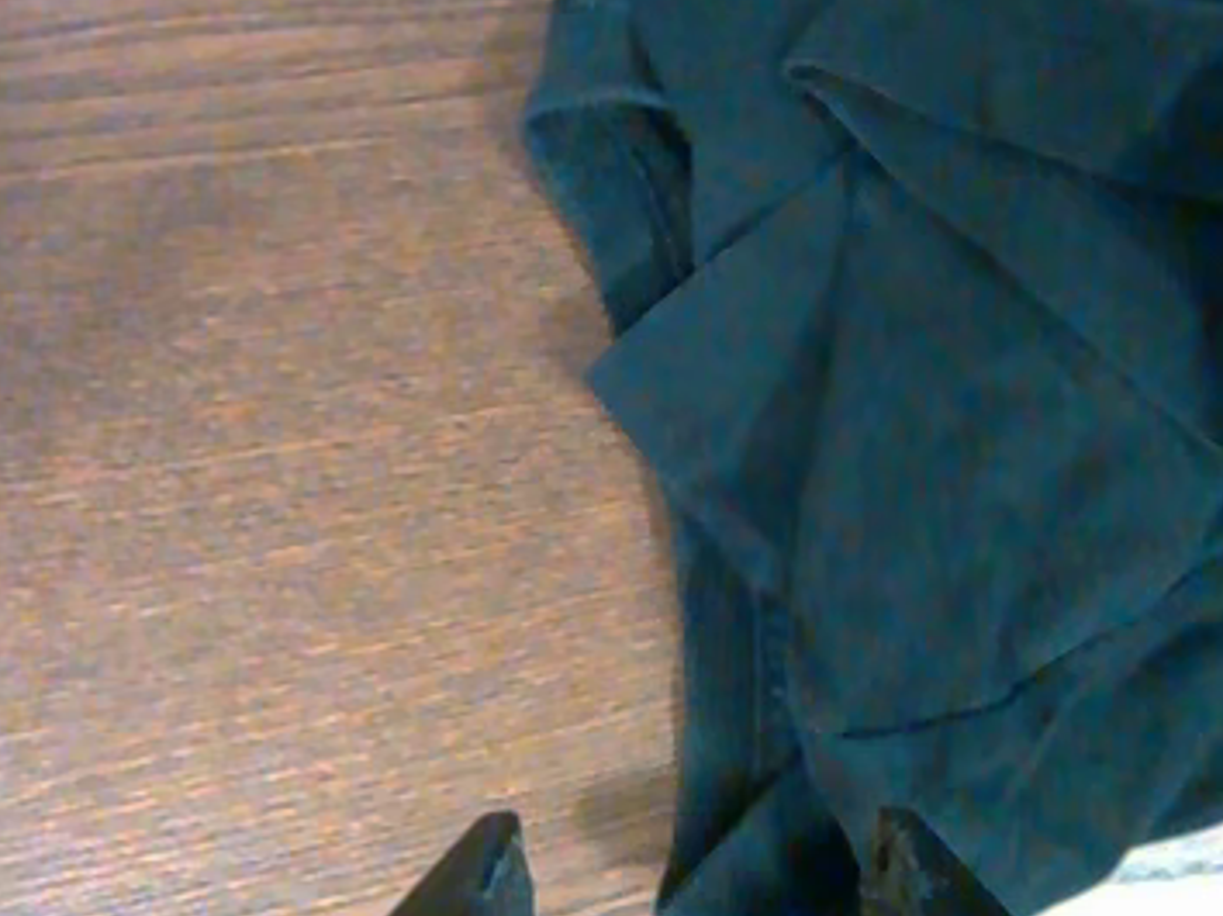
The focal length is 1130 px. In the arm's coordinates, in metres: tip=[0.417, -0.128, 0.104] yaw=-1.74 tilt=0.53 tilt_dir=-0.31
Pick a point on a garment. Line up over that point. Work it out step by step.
Garment: at (1193, 229)
Going straight down, the gripper lands at: (650, 698)
Gap right in the image ≈ 0.097 m
Gap up in the image ≈ 0.087 m
Image right, in the arm's axes = (cos(yaw), sin(yaw)) = (cos(-1.74), sin(-1.74)) = (-0.168, -0.986)
Image up, in the arm's axes = (-sin(yaw), cos(yaw)) = (0.986, -0.168)
Move = gap right * image right + gap up * image up = 0.097 * (-0.168, -0.986) + 0.087 * (0.986, -0.168) = (0.069, -0.110) m
Target = tip + move = (0.417, -0.128) + (0.069, -0.110) = (0.486, -0.238) m
Length of the move = sqrt(0.069^2 + (-0.110)^2) = 0.130 m
Lined up to begin with (within 0.02 m)? 0.130 >= 0.02, so no
